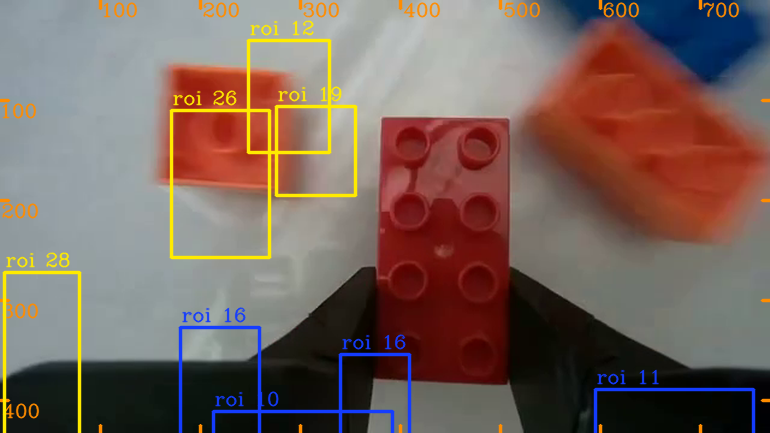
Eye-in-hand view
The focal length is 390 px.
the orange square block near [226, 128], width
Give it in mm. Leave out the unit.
33
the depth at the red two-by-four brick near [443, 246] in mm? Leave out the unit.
90
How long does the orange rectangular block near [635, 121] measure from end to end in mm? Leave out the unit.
64
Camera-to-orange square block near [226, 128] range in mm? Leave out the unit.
103
